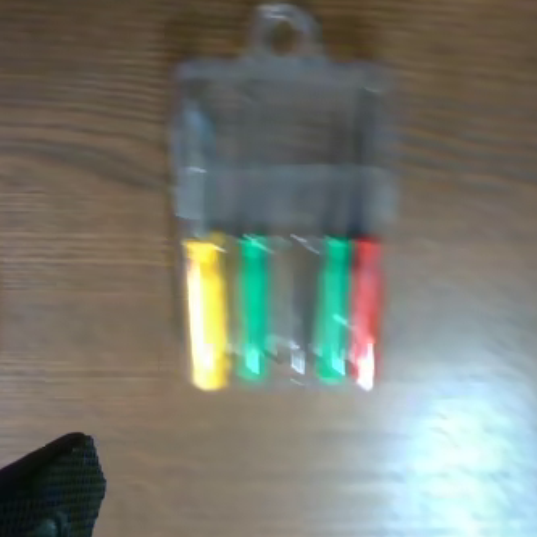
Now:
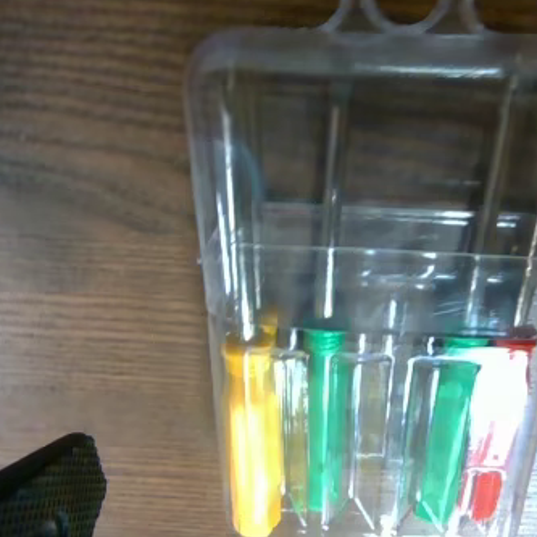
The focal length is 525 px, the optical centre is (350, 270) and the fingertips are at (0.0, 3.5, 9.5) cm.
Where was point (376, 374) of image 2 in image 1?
[285, 264]
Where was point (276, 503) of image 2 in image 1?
[222, 359]
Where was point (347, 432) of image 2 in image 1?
[269, 302]
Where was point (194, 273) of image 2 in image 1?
[167, 216]
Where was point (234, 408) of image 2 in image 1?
[192, 282]
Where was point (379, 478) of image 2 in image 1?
[292, 338]
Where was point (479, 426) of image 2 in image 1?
[350, 296]
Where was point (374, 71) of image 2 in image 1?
[272, 82]
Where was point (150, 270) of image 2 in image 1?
[139, 213]
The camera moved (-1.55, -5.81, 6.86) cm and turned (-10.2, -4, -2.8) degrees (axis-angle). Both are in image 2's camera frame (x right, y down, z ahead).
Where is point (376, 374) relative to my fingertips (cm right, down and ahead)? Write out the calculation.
In image 1: (285, 264)
Lens distortion: small
Corrected for the turn = (285, 264) rotated by (10.2, 4, 2.8) degrees = (324, 167)
Parallax in y = 167 - 374 = -207 px
Pixels from centre = 167 - 270 = -103 px
Depth = (focal length * move down - pixels from centre * move ahead) / parallax = (525 * (-5.81) - (-103) * 6.86) / (-207) = (-3050.25 - (-706.58)) / (-207) = -2343.67 / (-207) = 11.3 cm
Right of the camera = (x - centre x) * depth / focal length = (376 - 350) * 11.3 / 525 = 0.6 cm
Down from the camera = (y - centre y) * depth / focal length = (374 - 270) * 11.3 / 525 = 2.2 cm
From the fingertips = (right, down, depth) - fingertips = (0.6, 2.2, 11.3) - (0.0, 3.5, 9.5) = (0.6, -1.3, 1.8) cm
Between the fingers? no
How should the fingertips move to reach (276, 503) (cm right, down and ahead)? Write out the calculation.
In image 1: (222, 359)
Lens distortion: small
Corrected for the turn = (222, 359) rotated by (10.2, 4, 2.8) degrees = (260, 259)
Parallax in y = 259 - 503 = -244 px
Pixels from centre = 259 - 270 = -11 px
Depth = (focal length * move down - pixels from centre * move ahead) / parallax = (525 * (-5.81) - (-11) * 6.86) / (-244) = (-3050.25 - (-75.46)) / (-244) = -2974.79 / (-244) = 12.2 cm
Right of the camera = (x - centre x) * depth / focal length = (276 - 350) * 12.2 / 525 = -1.7 cm
Down from the camera = (y - centre y) * depth / focal length = (503 - 270) * 12.2 / 525 = 5.4 cm
From the fingertips = (right, down, depth) - fingertips = (-1.7, 5.4, 12.2) - (0.0, 3.5, 9.5) = (-1.7, 1.9, 2.7) cm
Between the fingers? no
